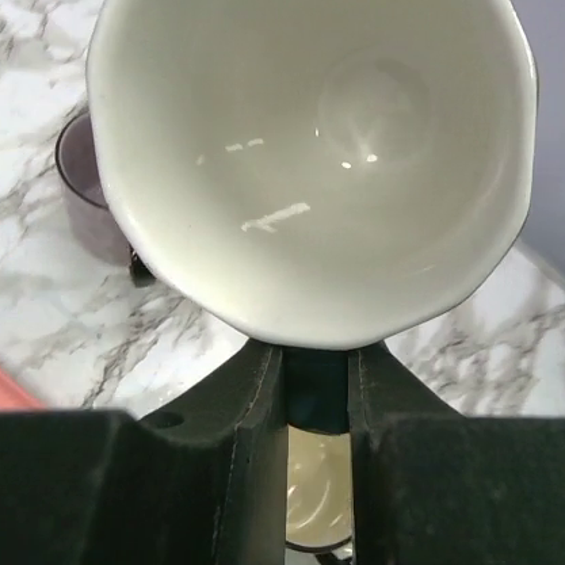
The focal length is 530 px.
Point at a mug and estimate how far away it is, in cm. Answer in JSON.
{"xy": [313, 90], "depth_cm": 11.4}
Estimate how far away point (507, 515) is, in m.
0.030
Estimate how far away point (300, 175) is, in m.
0.118
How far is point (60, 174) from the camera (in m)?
0.320
